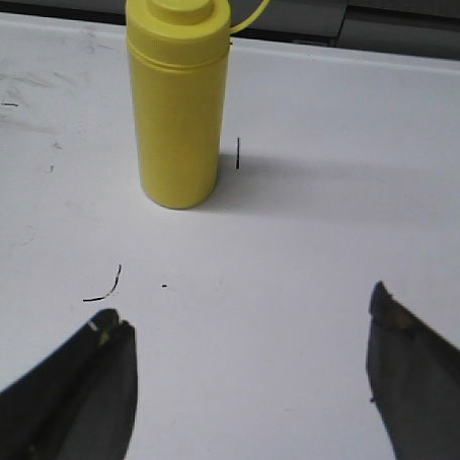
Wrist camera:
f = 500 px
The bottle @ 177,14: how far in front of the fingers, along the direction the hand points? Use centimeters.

19.0 cm

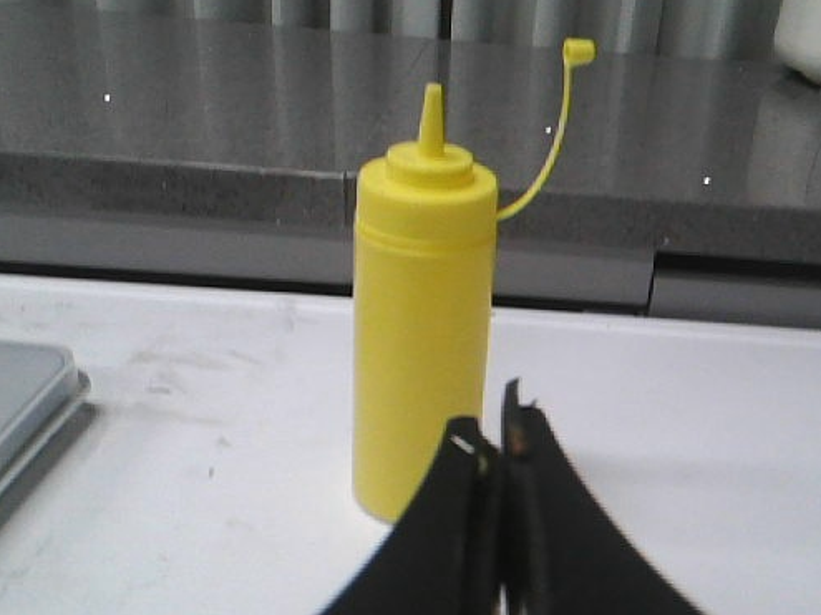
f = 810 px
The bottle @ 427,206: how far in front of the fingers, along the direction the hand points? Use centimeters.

21.2 cm

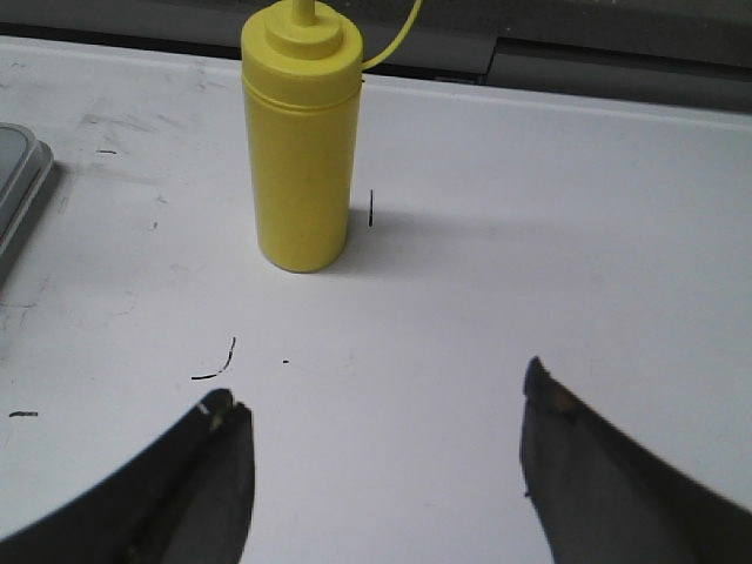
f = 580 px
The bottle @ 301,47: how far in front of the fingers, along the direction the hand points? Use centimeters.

19.1 cm

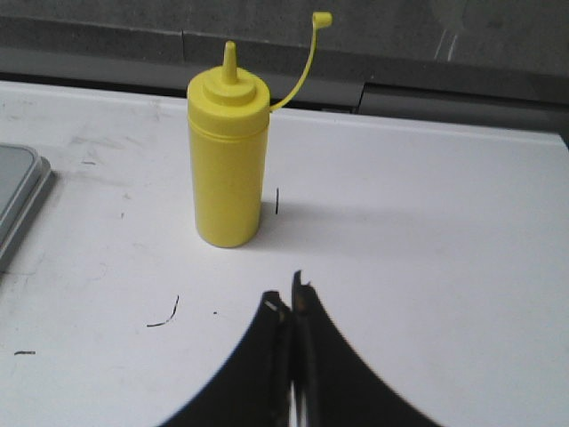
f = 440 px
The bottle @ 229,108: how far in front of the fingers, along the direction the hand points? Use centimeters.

20.8 cm

